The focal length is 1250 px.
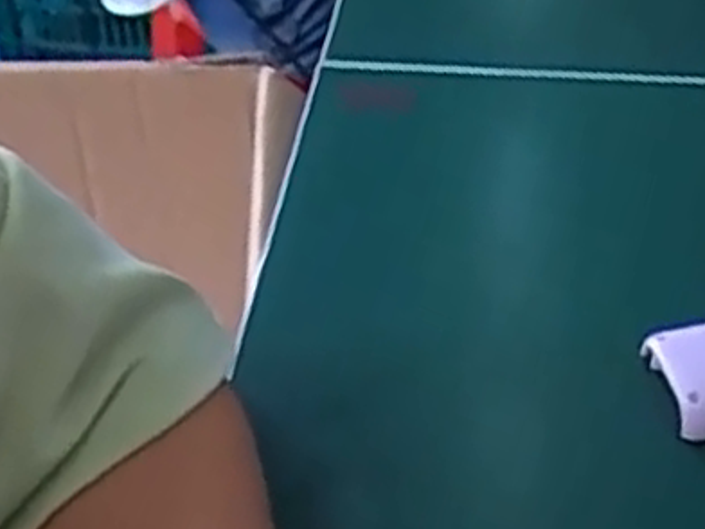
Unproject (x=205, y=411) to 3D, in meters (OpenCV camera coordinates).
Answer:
(-0.036, 0.036, 0.321)

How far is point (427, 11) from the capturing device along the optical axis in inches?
46.81

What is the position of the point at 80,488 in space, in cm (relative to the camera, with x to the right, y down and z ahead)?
(-6.4, 5.3, 30.9)

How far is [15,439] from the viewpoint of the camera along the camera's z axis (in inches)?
11.87

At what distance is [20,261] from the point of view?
1.030 ft

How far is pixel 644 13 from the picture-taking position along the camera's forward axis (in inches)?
41.63

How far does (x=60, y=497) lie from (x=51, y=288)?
5.0cm

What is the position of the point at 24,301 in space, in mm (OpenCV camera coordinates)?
(-78, 8, 311)

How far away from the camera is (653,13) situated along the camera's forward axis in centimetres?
105.1

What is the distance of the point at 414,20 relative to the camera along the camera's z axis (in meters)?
1.205

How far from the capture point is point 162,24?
4.571 ft

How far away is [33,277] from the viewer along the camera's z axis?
31.5cm

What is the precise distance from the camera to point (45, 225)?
32.8cm
